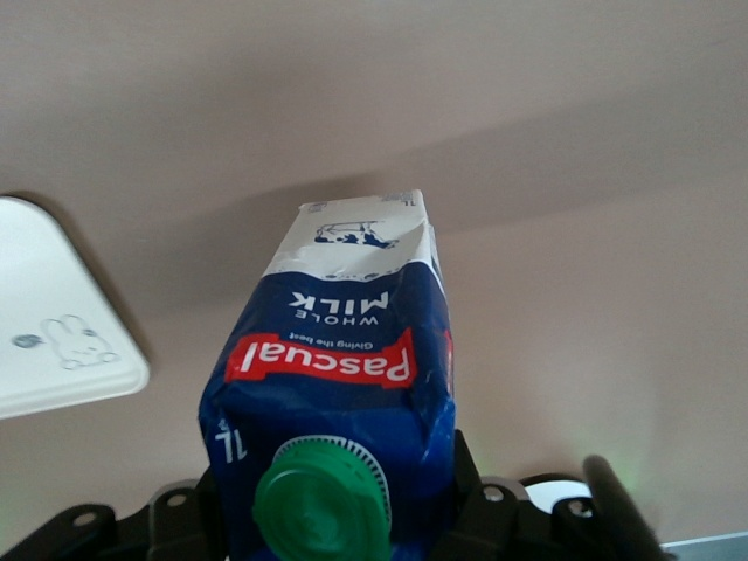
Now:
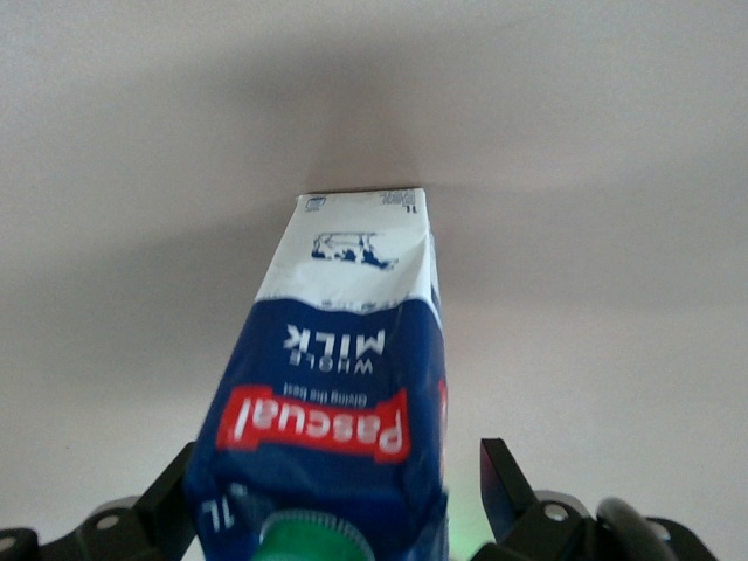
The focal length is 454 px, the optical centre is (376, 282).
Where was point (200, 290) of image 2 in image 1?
[455, 257]
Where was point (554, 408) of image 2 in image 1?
[705, 326]
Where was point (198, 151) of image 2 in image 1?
[485, 148]
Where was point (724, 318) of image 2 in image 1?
out of view
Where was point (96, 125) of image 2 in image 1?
[413, 134]
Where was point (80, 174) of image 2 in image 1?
[388, 173]
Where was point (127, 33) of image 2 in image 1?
[458, 66]
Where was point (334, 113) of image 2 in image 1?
[592, 114]
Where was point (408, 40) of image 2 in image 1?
[654, 59]
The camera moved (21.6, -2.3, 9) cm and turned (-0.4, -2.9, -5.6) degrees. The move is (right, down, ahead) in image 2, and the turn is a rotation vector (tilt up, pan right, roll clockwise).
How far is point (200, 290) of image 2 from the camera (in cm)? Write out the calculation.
In image 1: (455, 257)
Lens distortion: small
Without the rotation = (455, 257) rotated by (0.4, 2.9, 5.6) degrees = (481, 263)
Parallax in x = 481 − 200 = 281 px
Pixels from centre = 481 − 376 = 105 px
Depth = (focal length × move right − pixels from centre × move ahead) ÷ parallax = (454 × 21.6 − 105 × 9) ÷ 281 = (9806.4 − 945) ÷ 281 = 8861.4 ÷ 281 = 31.5 cm
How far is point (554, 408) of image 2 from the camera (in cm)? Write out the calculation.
In image 1: (705, 326)
Lens distortion: small
Without the rotation = (705, 326) rotated by (0.4, 2.9, 5.6) degrees = (735, 359)
Parallax in x = 735 − 554 = 181 px
Pixels from centre = 735 − 376 = 359 px
Depth = (focal length × move right − pixels from centre × move ahead) ÷ parallax = (454 × 21.6 − 359 × 9) ÷ 181 = (9806.4 − 3231) ÷ 181 = 6575.4 ÷ 181 = 36.3 cm
